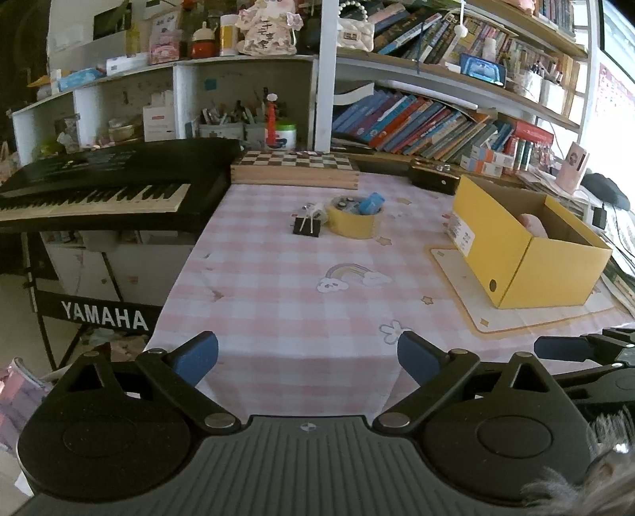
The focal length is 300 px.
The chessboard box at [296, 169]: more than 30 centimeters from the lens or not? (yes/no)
yes

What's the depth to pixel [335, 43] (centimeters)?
I'd estimate 56.8 centimeters.

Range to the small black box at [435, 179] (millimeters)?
677 millimeters, roughly.

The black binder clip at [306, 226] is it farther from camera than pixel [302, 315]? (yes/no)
yes

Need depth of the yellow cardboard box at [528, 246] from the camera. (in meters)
The yellow cardboard box at [528, 246] sits about 0.285 meters away.

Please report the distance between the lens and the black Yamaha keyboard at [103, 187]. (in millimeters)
It's roughly 574 millimeters from the lens.

